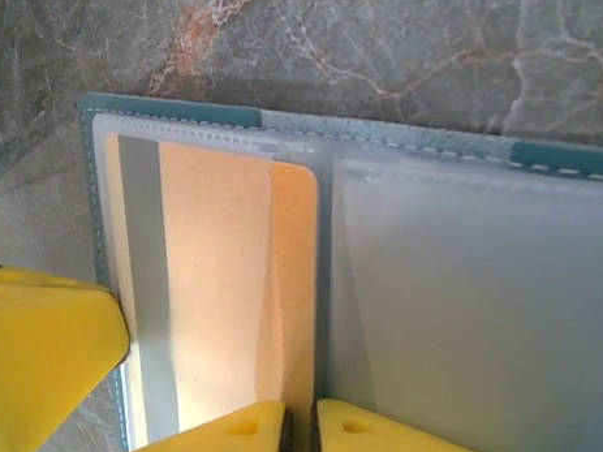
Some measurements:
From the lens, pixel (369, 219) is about 7.9 centimeters away.
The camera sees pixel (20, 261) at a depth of 18.2 centimeters.
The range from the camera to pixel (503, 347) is 7.1 centimeters.
